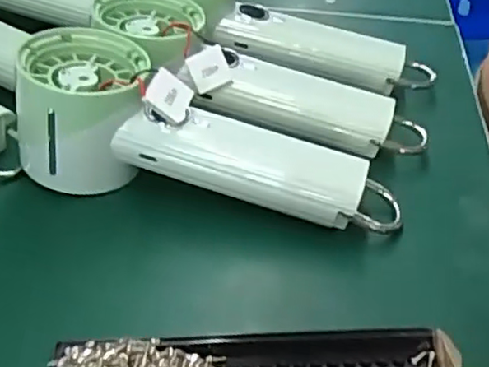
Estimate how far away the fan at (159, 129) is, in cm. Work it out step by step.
Edge pixels: (19, 153), (399, 204)
True size ≈ 19.0 cm
Apparent size = √((399 - 19)² + (204 - 153)²) = 383 px
Focal length ≈ 660 px
Distance from the camera = focal length · true size / apparent size = 660 · 19.0 / 383 = 32.7 cm
